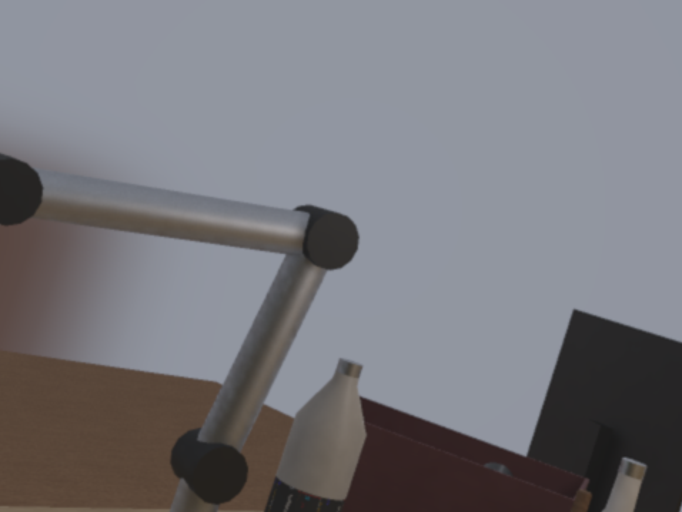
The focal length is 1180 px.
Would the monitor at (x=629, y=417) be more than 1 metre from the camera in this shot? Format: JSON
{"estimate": true}
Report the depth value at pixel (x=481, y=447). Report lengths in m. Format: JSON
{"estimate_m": 1.83}
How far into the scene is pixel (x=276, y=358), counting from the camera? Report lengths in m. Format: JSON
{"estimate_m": 1.31}
